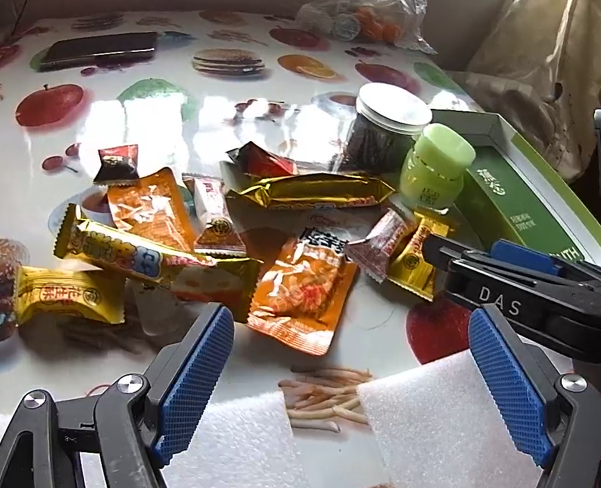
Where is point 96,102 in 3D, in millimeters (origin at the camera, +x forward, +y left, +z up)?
(316, 216, 138)

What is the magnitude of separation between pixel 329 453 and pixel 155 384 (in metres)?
0.13

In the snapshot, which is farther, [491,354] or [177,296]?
[177,296]

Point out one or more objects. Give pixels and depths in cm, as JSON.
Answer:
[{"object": "dark phone", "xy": [105, 50], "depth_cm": 37.2}, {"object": "long gold bar", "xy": [306, 187], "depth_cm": 27.0}, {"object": "green jar", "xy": [438, 166], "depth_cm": 26.8}]

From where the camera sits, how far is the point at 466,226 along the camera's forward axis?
0.31 meters

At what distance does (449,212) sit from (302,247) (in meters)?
0.15

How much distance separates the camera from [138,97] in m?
0.33

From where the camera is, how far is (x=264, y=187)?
0.839 feet

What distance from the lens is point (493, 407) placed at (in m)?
0.20

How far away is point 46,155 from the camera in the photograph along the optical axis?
10.26 inches

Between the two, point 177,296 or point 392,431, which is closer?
point 392,431

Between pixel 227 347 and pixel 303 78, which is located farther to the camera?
pixel 303 78

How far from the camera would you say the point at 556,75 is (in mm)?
564

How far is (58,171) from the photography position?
0.25m

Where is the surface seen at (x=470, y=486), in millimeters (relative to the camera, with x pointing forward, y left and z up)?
(162, -91, -145)

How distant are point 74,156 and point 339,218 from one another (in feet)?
0.77

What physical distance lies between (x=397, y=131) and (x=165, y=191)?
0.19m

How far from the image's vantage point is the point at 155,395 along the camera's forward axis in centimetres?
7.6
